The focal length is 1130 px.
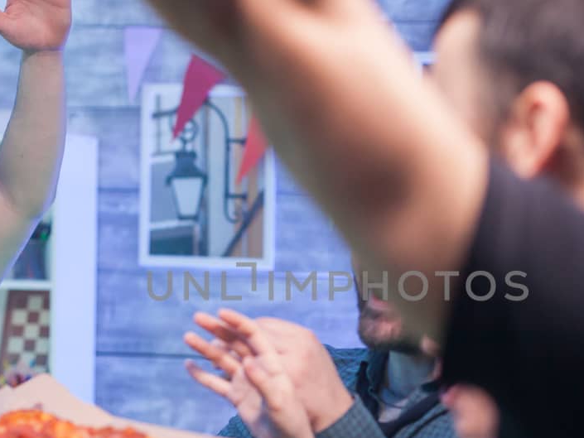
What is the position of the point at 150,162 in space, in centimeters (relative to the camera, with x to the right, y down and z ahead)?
(-43, -17, 349)

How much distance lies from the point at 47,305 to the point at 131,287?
0.87 feet

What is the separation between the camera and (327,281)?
336cm

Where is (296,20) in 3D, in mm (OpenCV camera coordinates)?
(2, -86, 492)

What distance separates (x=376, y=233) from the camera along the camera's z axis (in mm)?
499

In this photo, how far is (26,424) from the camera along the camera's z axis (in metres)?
1.44

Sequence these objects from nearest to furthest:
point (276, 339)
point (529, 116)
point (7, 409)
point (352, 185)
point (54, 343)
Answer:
point (352, 185), point (529, 116), point (276, 339), point (7, 409), point (54, 343)

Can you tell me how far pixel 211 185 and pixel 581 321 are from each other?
117 inches

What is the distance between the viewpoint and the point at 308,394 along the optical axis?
4.22 ft

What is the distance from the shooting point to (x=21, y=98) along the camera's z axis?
6.50 ft

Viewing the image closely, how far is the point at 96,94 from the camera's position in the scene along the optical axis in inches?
139

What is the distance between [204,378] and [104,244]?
232 centimetres

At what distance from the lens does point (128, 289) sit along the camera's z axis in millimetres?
3497

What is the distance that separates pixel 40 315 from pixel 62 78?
1.63 metres

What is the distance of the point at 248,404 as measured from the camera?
4.17ft

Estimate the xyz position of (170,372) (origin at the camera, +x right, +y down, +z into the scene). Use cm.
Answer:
(-37, 47, 346)

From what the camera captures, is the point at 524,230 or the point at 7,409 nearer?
the point at 524,230

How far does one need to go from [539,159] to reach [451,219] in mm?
118

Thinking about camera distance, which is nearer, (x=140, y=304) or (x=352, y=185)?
(x=352, y=185)

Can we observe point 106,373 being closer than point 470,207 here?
No

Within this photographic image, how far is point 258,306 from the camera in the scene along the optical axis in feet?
11.1

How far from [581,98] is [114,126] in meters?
3.03

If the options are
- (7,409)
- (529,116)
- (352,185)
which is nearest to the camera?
(352,185)
